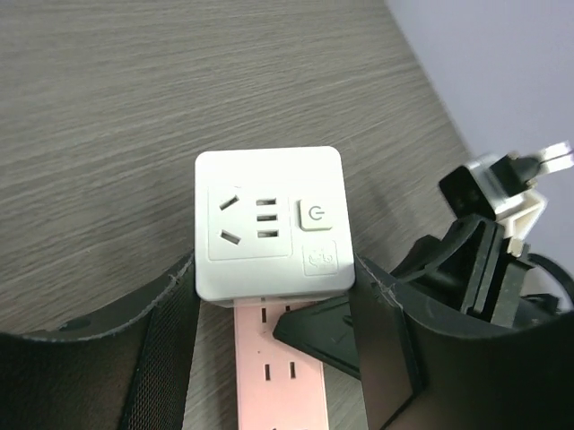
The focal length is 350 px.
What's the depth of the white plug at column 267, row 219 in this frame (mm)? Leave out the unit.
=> 134
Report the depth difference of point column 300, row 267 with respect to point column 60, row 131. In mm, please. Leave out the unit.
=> -60
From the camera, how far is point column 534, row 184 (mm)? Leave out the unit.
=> 204
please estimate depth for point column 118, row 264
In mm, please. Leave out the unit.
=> 182
